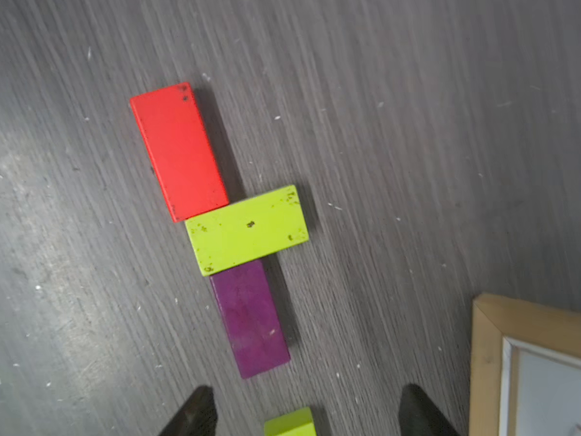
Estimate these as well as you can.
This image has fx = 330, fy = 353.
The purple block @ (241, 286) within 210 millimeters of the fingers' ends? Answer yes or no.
Yes.
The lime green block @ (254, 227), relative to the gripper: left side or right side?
Left.
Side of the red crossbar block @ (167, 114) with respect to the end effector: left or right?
Left.
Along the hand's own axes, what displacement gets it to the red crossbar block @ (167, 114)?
Left 74 millimeters, up 57 millimeters, forward 103 millimeters.
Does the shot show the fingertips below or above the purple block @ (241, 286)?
Below.
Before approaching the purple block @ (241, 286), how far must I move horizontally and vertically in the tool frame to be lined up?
Left 40 millimeters, down 23 millimeters.
